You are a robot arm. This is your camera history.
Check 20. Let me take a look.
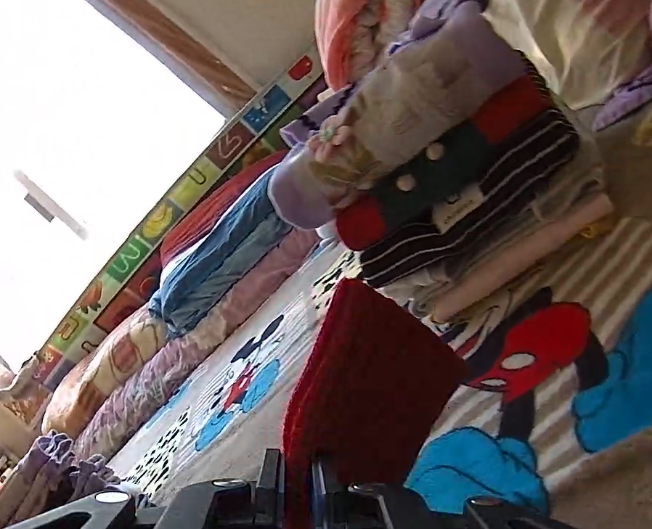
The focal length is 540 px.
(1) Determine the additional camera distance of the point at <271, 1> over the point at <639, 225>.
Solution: The range offset of the point at <271, 1> beyond the point at <639, 225> is 54.1 inches.
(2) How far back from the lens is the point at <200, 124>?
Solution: Relative to the camera, the point at <200, 124> sits at a depth of 72.2 inches.
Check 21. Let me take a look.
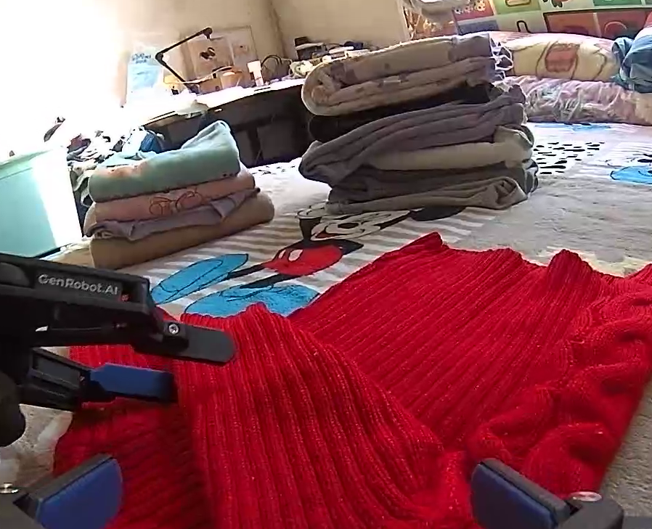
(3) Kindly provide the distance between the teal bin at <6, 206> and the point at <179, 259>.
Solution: Straight-line distance, the teal bin at <6, 206> to the point at <179, 259>: 37.7 inches.
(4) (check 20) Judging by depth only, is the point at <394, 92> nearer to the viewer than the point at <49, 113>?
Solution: Yes
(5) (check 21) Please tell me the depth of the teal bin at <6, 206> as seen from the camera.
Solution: The camera is separated from the teal bin at <6, 206> by 49.6 inches.
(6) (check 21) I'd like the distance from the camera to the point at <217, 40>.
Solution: The point at <217, 40> lies at roughly 83.4 inches from the camera.
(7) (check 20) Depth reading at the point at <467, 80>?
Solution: The distance between the lens and the point at <467, 80> is 12.4 inches.
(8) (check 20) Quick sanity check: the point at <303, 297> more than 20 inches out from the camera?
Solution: Yes
